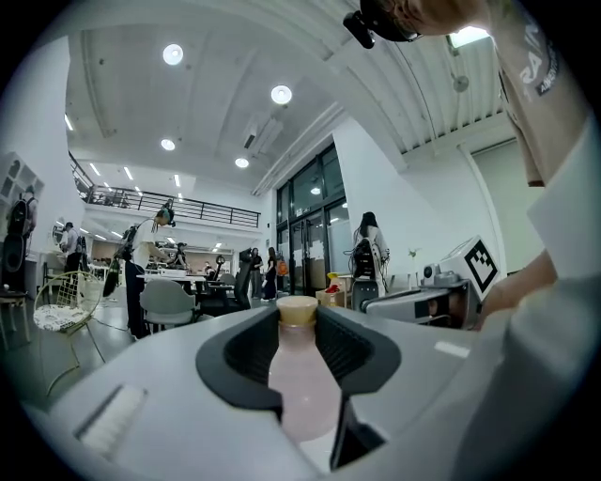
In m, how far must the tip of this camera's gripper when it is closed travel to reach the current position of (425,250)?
2.496

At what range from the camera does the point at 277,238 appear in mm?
5611

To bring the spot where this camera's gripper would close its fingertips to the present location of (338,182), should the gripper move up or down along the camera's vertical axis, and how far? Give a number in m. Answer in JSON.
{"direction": "up", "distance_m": 1.613}

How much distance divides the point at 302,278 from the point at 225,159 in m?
5.471

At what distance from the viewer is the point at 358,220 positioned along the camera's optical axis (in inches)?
105.60

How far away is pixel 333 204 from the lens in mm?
3685

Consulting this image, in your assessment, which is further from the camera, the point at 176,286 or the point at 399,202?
the point at 399,202

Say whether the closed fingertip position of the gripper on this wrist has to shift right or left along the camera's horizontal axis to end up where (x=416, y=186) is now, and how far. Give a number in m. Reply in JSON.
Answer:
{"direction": "right", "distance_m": 1.929}

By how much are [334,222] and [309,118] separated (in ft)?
11.557

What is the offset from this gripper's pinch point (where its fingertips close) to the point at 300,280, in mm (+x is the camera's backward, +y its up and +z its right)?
(-4254, -1258, 33)

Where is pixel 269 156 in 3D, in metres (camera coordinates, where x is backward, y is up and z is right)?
(-5.203, 3.338, -1.159)

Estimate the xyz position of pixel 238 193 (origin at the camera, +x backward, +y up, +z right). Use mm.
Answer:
(-6065, 2109, -2738)

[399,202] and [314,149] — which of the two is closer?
[399,202]

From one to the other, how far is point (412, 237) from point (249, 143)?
4812 millimetres

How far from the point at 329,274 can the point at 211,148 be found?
234.20 inches

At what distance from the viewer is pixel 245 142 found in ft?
12.326

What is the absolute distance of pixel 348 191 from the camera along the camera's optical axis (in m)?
2.909

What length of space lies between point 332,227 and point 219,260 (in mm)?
2790

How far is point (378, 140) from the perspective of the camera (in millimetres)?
1492

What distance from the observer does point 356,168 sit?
110.11 inches

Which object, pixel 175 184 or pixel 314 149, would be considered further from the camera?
pixel 175 184

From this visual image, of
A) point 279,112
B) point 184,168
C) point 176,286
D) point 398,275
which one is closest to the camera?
point 176,286

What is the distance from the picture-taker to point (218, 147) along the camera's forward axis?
172.25 inches

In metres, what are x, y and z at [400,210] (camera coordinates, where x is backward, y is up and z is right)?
(-2.071, 0.473, 1.715)

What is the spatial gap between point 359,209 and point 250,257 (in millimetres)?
2219

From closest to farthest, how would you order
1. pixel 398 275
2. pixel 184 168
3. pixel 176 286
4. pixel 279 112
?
pixel 176 286 < pixel 398 275 < pixel 279 112 < pixel 184 168

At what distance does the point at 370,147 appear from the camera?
8.328ft
